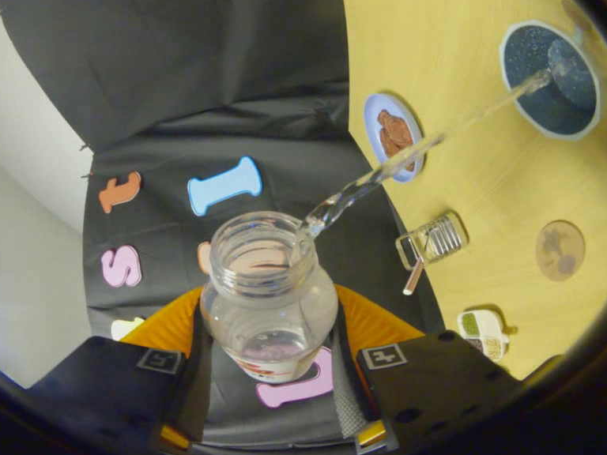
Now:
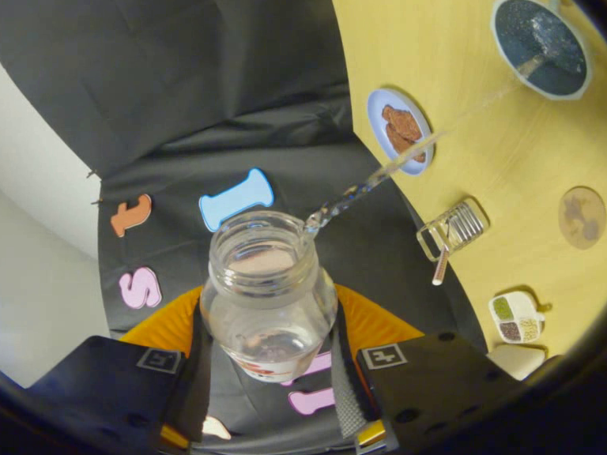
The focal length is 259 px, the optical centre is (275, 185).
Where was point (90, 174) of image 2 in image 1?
[83, 147]
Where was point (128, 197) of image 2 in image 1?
[118, 174]
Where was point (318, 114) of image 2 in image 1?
[316, 109]
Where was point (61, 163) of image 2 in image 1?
[56, 136]
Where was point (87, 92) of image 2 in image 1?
[89, 67]
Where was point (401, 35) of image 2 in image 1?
[408, 44]
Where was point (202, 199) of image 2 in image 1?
[191, 182]
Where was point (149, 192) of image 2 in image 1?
[140, 170]
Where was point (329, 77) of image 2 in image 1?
[331, 73]
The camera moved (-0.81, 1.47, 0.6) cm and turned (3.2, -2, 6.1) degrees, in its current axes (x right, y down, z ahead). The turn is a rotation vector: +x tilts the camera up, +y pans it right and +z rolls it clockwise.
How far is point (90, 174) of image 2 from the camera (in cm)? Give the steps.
Same point in image 1: (83, 147)
Lens distortion: too large to triangulate
Estimated depth ≈ 133.9 cm
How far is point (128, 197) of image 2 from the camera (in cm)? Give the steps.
Same point in image 1: (118, 174)
Lens distortion: too large to triangulate
Estimated depth ≈ 115.9 cm
